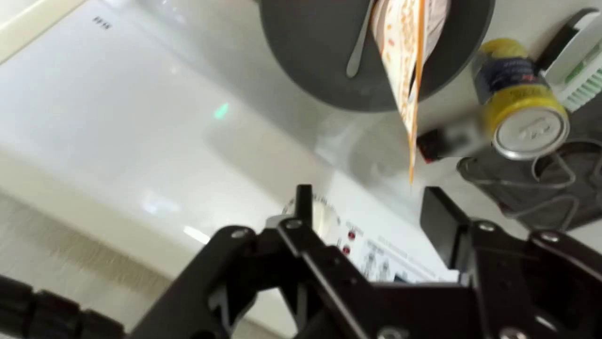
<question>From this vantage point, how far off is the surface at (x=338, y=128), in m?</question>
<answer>It's about 0.511 meters away.</answer>
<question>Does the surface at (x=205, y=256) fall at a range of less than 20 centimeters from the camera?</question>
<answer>Yes</answer>
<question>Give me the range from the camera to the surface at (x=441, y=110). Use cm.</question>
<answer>45.4 centimeters.</answer>
